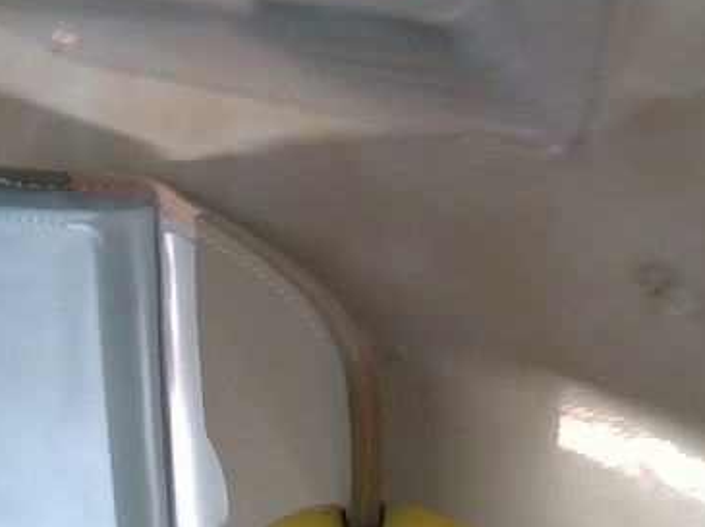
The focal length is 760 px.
The scene depth at pixel (111, 70) is 0.145 m.
In this image, the depth of pixel (225, 159) is roughly 0.137 m.
Pixel (116, 483) is at a depth of 0.144 m.
Pixel (143, 352) appears at a camera distance of 0.137 m.
From the lens, pixel (4, 302) is about 0.138 m away.
The z-distance from the camera to pixel (6, 394) is 0.145 m.
